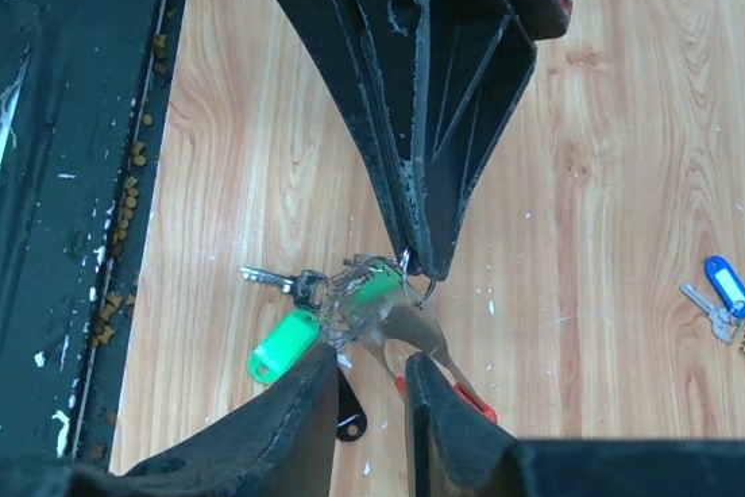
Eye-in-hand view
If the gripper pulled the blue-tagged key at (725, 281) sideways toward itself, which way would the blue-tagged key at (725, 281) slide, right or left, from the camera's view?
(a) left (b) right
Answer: (a) left
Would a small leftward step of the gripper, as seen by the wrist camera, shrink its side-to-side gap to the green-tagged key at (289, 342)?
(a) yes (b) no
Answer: (a) yes
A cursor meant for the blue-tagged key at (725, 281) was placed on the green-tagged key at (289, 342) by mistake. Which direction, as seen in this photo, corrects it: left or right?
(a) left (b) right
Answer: (b) right
